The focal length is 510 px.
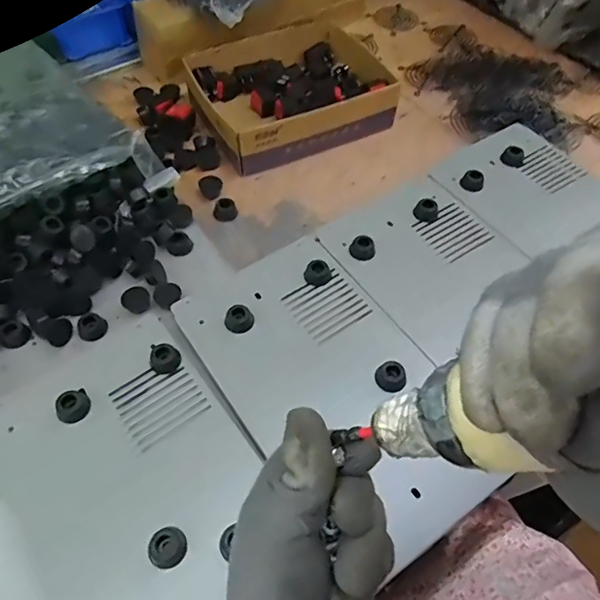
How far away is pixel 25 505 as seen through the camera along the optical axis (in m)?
0.36

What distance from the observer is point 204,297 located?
0.46 m

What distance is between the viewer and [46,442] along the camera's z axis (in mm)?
377

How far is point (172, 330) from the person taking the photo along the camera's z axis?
1.427 ft

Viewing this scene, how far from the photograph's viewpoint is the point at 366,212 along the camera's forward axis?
1.689 feet

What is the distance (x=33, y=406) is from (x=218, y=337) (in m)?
0.15

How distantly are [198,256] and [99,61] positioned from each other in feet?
1.19

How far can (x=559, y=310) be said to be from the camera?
11.6 centimetres

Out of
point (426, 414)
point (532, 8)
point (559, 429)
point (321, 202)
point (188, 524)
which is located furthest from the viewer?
point (532, 8)

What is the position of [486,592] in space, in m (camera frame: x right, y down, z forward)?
(0.169, 0.265, 0.463)

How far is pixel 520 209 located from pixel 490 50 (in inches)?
11.03

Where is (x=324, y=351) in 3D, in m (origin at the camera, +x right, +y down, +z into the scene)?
(0.020, 0.043, 0.430)

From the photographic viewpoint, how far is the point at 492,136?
0.59 metres

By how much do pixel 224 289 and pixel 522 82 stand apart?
1.577 feet

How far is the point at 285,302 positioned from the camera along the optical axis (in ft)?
1.49

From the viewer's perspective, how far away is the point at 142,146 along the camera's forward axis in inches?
20.90

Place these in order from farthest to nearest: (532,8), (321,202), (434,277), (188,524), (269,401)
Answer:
(532,8), (321,202), (434,277), (269,401), (188,524)

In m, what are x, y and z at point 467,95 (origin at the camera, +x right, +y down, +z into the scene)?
(0.216, -0.263, 0.658)

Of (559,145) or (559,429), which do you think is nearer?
(559,429)

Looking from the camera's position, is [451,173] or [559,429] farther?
[451,173]

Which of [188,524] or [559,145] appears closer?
[188,524]

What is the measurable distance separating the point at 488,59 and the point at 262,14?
0.985 ft
